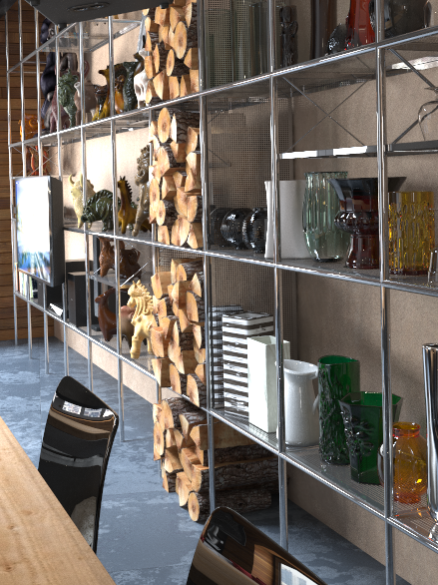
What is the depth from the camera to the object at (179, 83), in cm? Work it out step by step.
Edge pixels: (146, 89), (205, 85)
Actual size across the view ≈ 24.2 cm
Apparent size = √((205 - 146)² + (89 - 85)²) = 59 px
Focal length ≈ 880 px
Distance = focal length × actual size / apparent size = 880 × 24.2 / 59 = 360.9 cm
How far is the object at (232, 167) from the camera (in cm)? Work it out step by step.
Edge pixels: (185, 163), (269, 176)
Actual size across the view ≈ 31.4 cm
Apparent size = √((269 - 185)² + (176 - 163)²) = 85 px
Distance = focal length × actual size / apparent size = 880 × 31.4 / 85 = 325.1 cm
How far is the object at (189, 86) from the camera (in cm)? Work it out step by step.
Edge pixels: (168, 91), (204, 81)
Actual size across the view ≈ 14.8 cm
Apparent size = √((204 - 168)² + (91 - 81)²) = 37 px
Distance = focal length × actual size / apparent size = 880 × 14.8 / 37 = 352.0 cm
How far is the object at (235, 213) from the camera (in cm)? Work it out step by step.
Edge pixels: (197, 213), (266, 215)
Actual size across the view ≈ 25.7 cm
Apparent size = √((266 - 197)² + (215 - 213)²) = 69 px
Distance = focal length × actual size / apparent size = 880 × 25.7 / 69 = 327.8 cm
